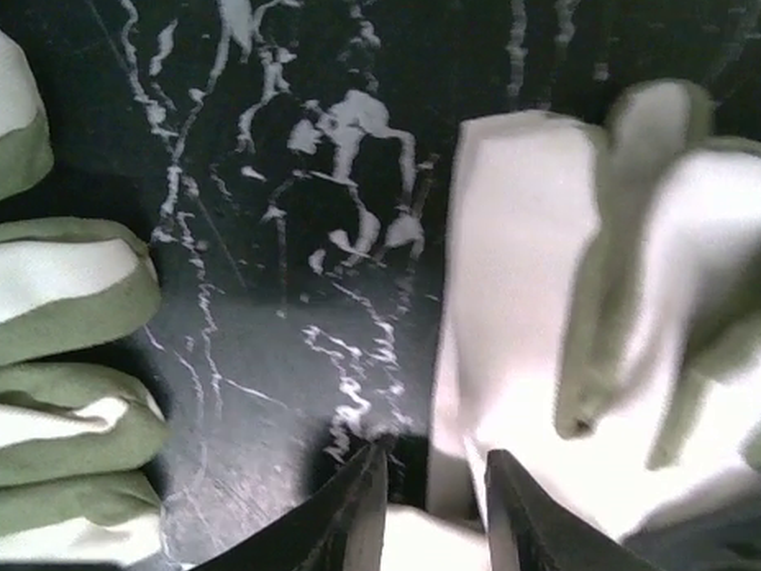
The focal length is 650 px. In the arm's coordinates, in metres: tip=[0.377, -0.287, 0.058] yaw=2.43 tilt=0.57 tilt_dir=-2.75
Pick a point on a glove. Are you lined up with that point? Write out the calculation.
Glove: at (36, 445)
Going straight down, the gripper lands at: (396, 393)
Gap right in the picture: about -0.093 m
Gap up in the picture: about -0.001 m
Picture right, in the arm's axes = (cos(yaw), sin(yaw)) = (cos(2.43), sin(2.43)) = (-0.757, 0.653)
Picture up, in the arm's axes = (-sin(yaw), cos(yaw)) = (-0.653, -0.757)
Move = gap right * picture right + gap up * picture up = -0.093 * (-0.757, 0.653) + (-0.001) * (-0.653, -0.757) = (0.071, -0.060) m
New position = tip + move = (0.377, -0.287) + (0.071, -0.060) = (0.448, -0.347) m
Length of the move = sqrt(0.071^2 + (-0.060)^2) = 0.093 m
Lined up (within 0.02 m)? 0.093 >= 0.02, so no
